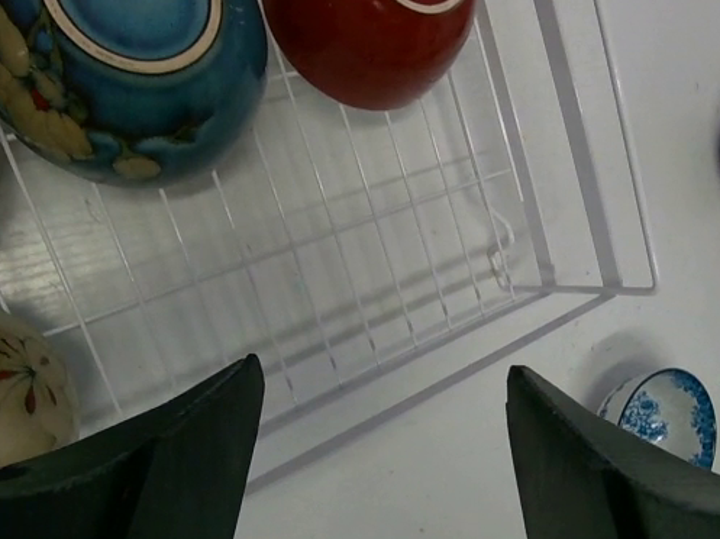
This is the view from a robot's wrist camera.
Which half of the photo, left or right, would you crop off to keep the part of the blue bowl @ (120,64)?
right
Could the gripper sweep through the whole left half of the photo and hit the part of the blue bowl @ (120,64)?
yes
